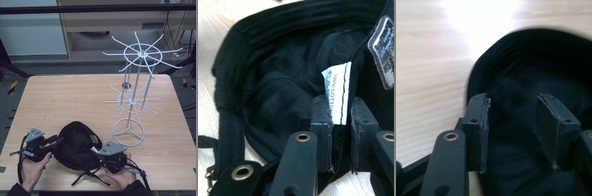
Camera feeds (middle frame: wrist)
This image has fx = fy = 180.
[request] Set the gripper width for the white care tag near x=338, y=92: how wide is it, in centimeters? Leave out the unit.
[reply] 1.2
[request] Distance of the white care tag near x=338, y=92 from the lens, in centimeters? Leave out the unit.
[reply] 9.0
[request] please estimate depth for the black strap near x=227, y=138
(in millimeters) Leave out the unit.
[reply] 140
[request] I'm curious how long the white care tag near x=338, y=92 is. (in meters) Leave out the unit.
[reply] 0.031
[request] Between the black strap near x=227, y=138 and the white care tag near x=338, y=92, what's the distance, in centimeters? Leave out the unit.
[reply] 10.3
